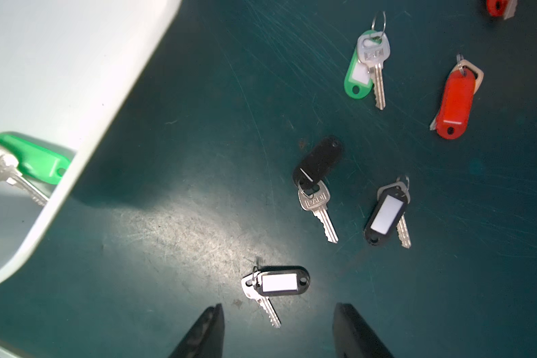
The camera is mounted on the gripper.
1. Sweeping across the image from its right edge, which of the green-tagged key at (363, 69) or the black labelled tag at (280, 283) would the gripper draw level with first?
The green-tagged key
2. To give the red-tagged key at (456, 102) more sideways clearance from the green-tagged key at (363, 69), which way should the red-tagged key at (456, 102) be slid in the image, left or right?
Right
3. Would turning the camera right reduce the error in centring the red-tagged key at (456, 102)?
Yes
